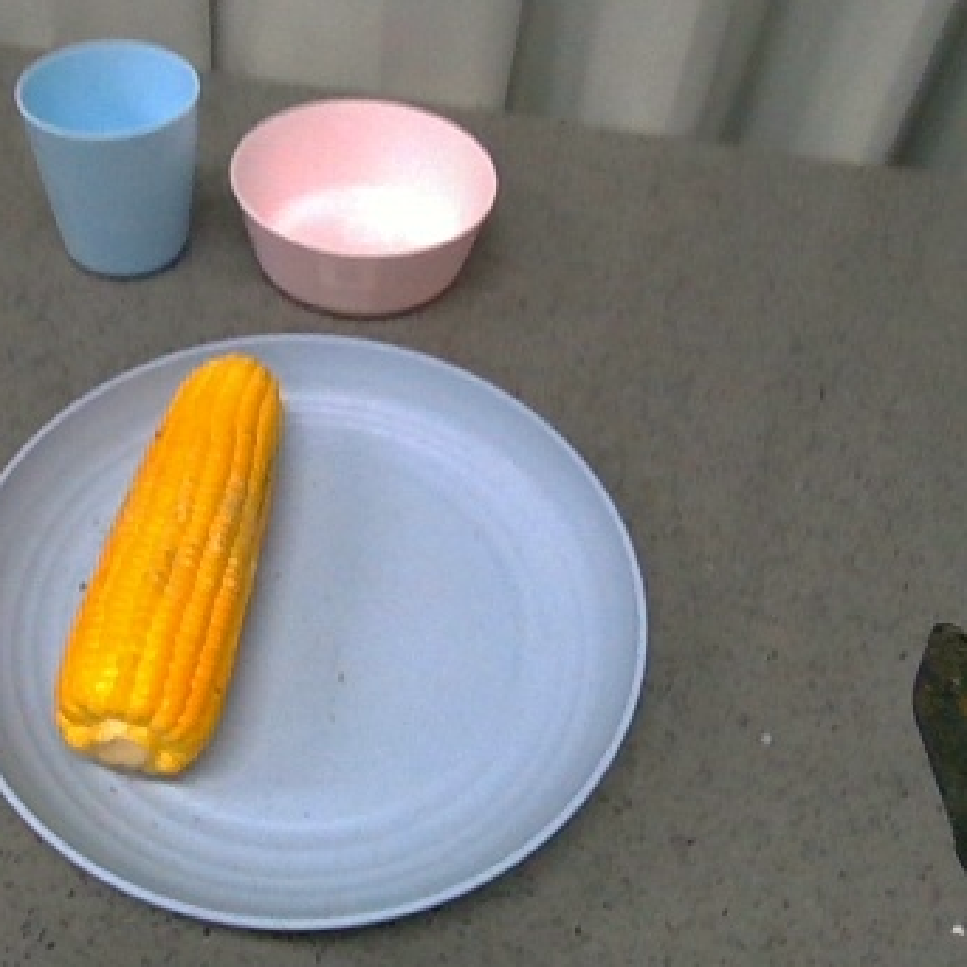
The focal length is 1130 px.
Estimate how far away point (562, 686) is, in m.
0.365
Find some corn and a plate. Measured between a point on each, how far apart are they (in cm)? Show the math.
Corn: pixel (176, 551), depth ≈ 34.7 cm
Plate: pixel (393, 644), depth ≈ 38.1 cm
Offset across the image ≈ 7.8 cm
Depth offset = 38.1 − 34.7 = 3.4 cm
Total distance = √(offset across the image² + depth offset²) = √(7.8² + 3.4²) = 8.5 cm
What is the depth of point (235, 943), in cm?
31.6
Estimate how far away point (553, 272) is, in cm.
53.9
